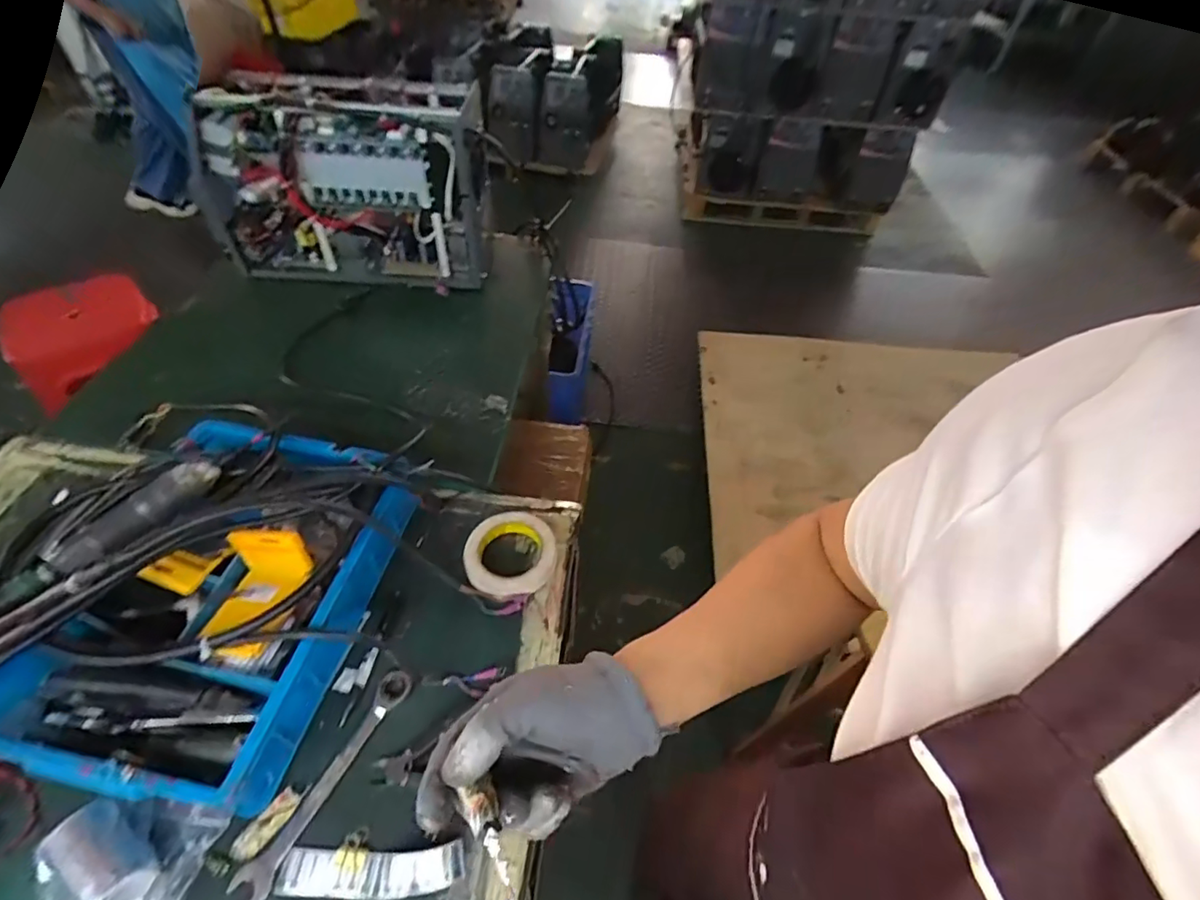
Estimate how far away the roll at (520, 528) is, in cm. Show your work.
Edge pixels: (462, 556), (556, 556)
Actual size: about 11.4 cm
Size in pixels = 556 - 462 = 94 px
Focal length: about 550 px
Distance = focal length * actual size / size in pixels = 550 * 11.4 / 94 = 66.7 cm
